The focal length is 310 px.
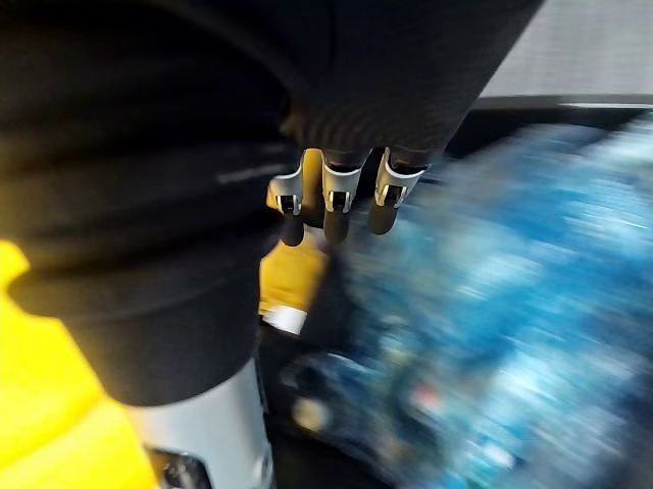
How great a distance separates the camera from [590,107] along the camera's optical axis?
6.11 inches

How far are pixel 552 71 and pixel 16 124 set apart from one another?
21.1 centimetres

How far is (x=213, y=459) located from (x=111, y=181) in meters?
0.06

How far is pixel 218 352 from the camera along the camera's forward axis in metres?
0.06

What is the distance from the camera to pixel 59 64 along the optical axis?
3.4 centimetres

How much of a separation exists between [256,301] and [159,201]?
3.1cm

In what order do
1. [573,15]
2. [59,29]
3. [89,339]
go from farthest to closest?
[573,15] > [89,339] > [59,29]

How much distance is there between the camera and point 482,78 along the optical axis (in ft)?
0.21

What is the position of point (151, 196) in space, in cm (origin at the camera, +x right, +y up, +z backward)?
(-2.4, 0.9, -4.5)

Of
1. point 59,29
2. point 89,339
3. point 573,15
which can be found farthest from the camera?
point 573,15

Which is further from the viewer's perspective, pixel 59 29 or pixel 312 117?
pixel 312 117

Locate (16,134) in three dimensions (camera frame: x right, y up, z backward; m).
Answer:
(-0.037, 0.015, -0.038)

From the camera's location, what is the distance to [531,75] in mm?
161

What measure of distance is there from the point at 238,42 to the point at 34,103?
0.03m

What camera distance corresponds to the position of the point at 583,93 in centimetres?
15.4

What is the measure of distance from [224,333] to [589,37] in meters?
0.21

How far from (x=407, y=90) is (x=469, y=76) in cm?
1.3

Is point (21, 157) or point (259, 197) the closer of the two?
point (21, 157)

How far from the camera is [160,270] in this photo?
5.0 cm

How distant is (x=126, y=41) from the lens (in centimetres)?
3.6

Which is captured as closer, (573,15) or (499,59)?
(499,59)

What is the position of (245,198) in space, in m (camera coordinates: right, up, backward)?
(-0.013, 0.011, -0.056)

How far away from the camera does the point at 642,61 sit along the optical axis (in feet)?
0.46
